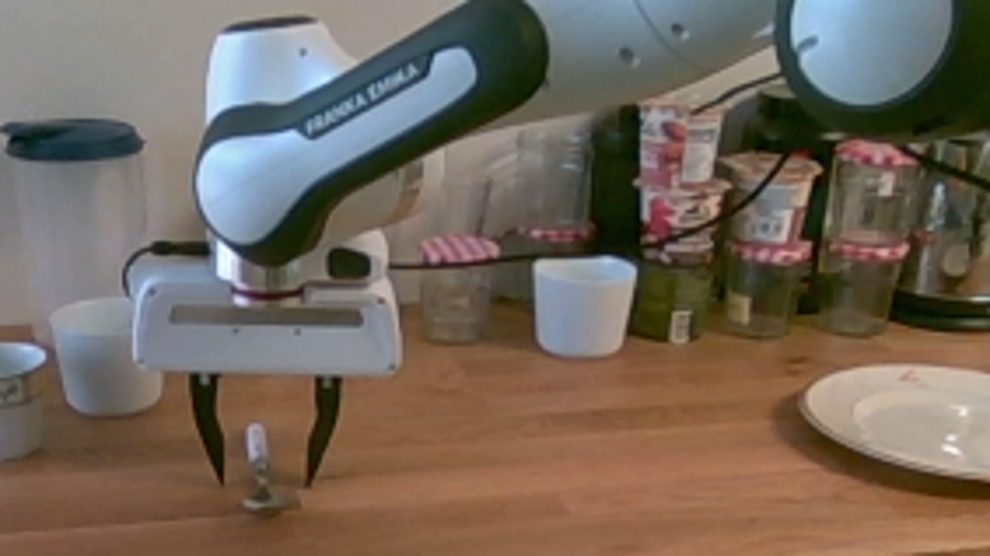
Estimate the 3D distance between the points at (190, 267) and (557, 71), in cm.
36.9
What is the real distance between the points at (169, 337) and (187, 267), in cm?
5.3
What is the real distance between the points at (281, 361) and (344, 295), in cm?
7.3
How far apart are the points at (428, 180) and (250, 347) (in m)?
0.20
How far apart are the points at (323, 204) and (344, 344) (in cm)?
22.3
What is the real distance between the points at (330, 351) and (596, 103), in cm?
33.3
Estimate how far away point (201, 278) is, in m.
1.02
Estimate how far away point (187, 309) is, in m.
1.03
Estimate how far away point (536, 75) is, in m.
0.73
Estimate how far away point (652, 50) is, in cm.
72.1
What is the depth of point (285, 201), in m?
0.83
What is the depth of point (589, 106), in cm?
76.1
